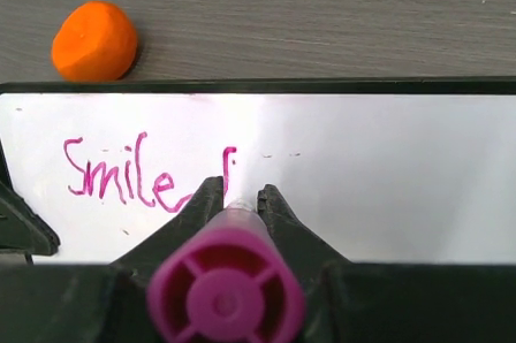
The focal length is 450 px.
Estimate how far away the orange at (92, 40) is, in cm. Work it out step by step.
Physical size ≈ 8.0 cm
Edge pixels: (53, 40), (137, 40)
Size in the image = 137 - 53 = 84 px
Distance = focal length * physical size / size in the image = 450 * 8.0 / 84 = 42.9 cm
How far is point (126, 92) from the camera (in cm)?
21.6
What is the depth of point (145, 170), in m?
0.22
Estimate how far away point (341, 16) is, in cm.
35.2
